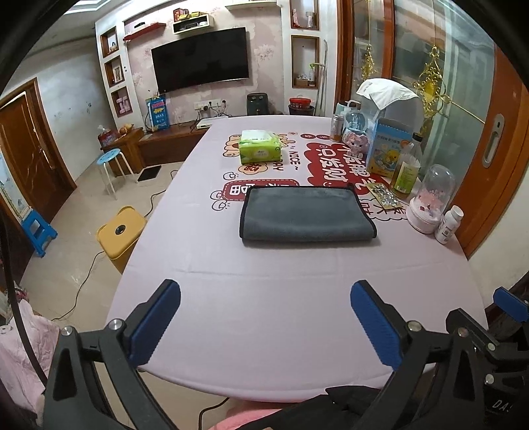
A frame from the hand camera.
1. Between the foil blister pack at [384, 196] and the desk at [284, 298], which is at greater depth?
The foil blister pack
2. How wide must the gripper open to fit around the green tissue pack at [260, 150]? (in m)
0.136 meters
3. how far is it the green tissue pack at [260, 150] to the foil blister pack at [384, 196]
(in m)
0.406 meters
